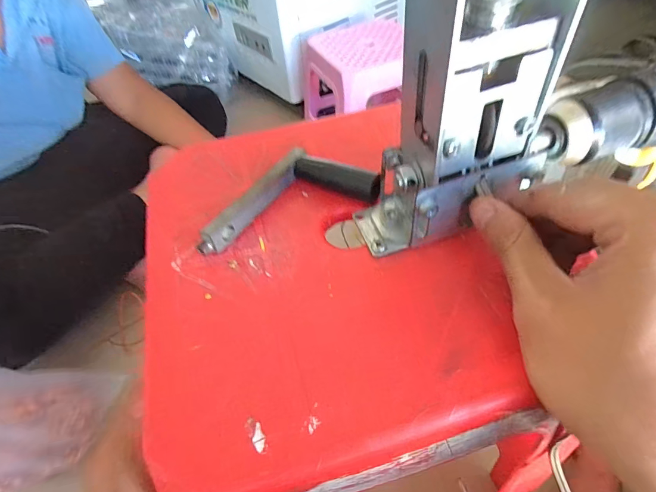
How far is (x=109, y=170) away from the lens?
87.1 centimetres

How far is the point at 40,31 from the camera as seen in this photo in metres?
0.714

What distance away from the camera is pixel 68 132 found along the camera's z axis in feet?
2.683

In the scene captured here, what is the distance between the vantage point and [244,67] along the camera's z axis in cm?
122.8

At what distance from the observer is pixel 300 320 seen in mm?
199

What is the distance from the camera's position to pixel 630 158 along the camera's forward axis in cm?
25.3

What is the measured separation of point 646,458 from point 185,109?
0.940 metres

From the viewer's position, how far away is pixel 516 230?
0.181m

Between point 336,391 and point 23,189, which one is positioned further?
point 23,189

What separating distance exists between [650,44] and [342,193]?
54.78 inches

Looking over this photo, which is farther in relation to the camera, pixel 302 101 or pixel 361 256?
pixel 302 101

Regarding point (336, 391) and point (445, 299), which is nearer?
point (336, 391)

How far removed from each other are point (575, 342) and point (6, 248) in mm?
789

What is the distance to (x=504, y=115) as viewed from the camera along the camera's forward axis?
179 millimetres

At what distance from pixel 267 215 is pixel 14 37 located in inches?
29.67

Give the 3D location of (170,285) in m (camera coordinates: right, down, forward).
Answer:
(-0.089, 0.022, 0.216)

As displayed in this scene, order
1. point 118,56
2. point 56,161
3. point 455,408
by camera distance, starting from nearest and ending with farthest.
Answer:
1. point 455,408
2. point 56,161
3. point 118,56

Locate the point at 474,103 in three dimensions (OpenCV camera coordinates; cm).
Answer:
(6.5, -6.3, 16.9)

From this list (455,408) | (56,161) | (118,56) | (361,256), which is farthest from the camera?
(118,56)

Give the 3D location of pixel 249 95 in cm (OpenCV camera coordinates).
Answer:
(-25.5, -48.9, 123.7)

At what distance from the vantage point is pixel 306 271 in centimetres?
22.2

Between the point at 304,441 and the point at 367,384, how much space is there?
0.037m

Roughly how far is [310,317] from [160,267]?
0.312 feet
